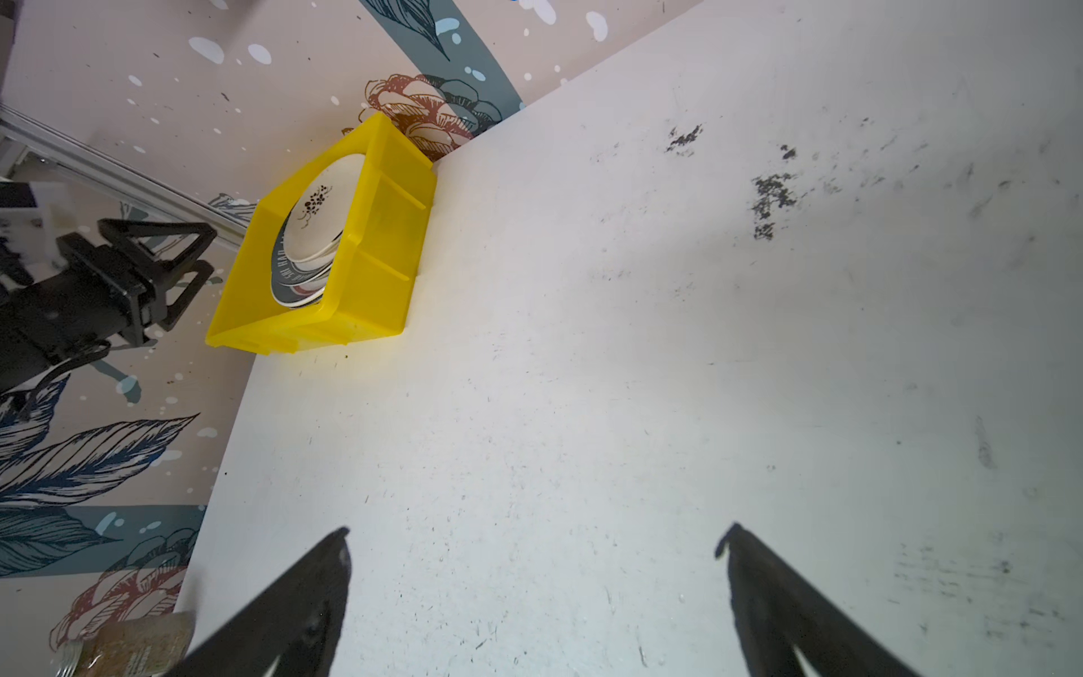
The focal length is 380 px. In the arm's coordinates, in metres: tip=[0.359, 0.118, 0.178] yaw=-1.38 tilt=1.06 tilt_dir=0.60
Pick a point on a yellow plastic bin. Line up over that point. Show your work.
Yellow plastic bin: at (362, 306)
Where the gripper would land: (704, 540)
Error right in the picture: about -0.294 m
Error up in the picture: about 0.208 m
Picture right, in the arm's axes = (cos(yaw), sin(yaw)) = (cos(-1.38), sin(-1.38)) = (0.190, -0.982)
Picture up, in the arm's axes = (-sin(yaw), cos(yaw)) = (0.982, 0.190)
Move = error right * picture right + error up * picture up = -0.294 * (0.190, -0.982) + 0.208 * (0.982, 0.190) = (0.148, 0.328) m
New position = tip + move = (0.359, 0.118) + (0.148, 0.328) = (0.507, 0.446) m
Distance to move = sqrt(0.148^2 + 0.328^2) = 0.360 m
Already lined up (within 0.02 m)? 0.360 >= 0.02, so no
